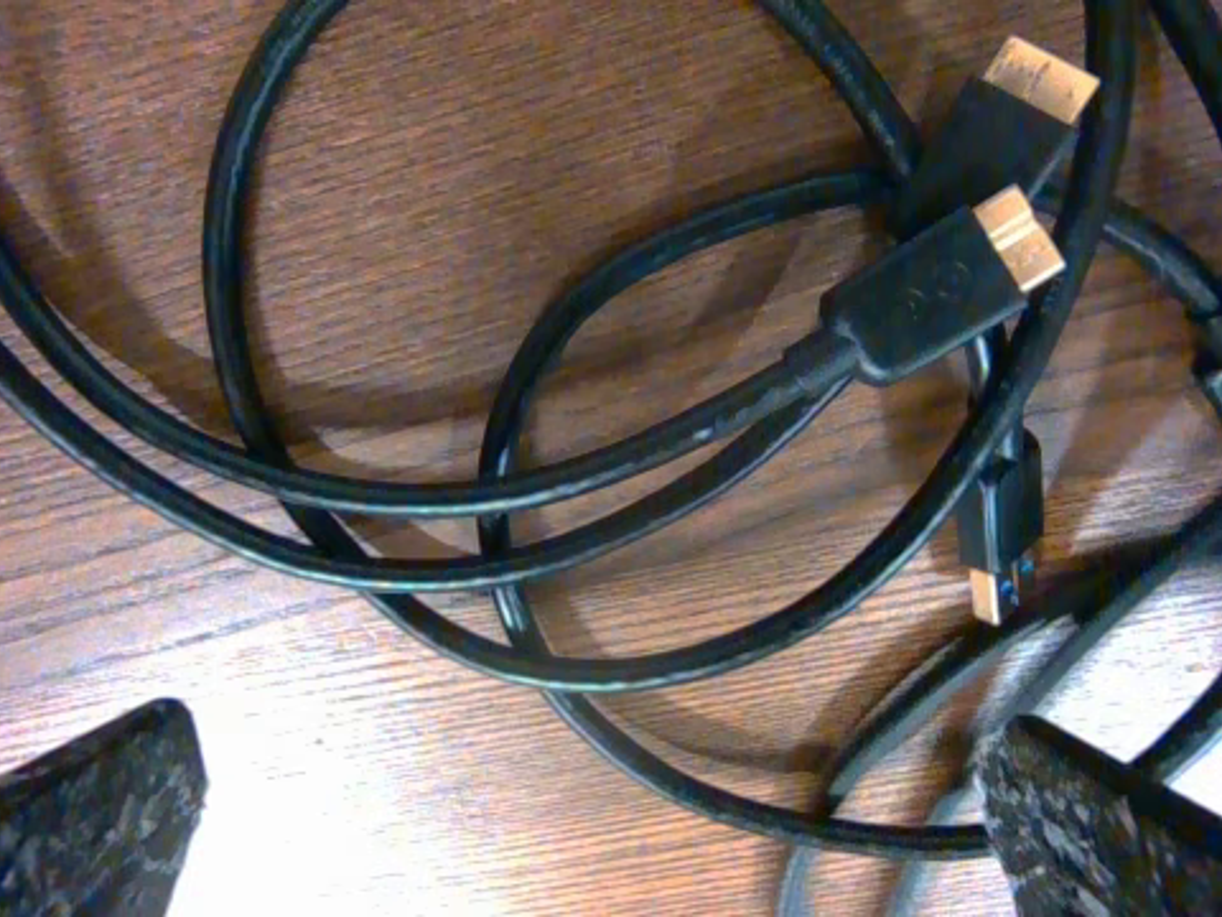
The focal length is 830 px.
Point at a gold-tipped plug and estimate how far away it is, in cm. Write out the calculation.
Pixel: (1032, 75)
Endpoints: (997, 56), (1086, 103)
Size in the image = √((1086 - 997)² + (103 - 56)²) = 101 px
Real size ≈ 1.2 cm
Distance from the camera = focal length · real size / size in the image = 830 · 1.2 / 101 = 9.9 cm
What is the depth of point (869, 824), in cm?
15.5
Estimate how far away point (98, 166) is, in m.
0.129
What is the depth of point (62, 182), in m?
0.130
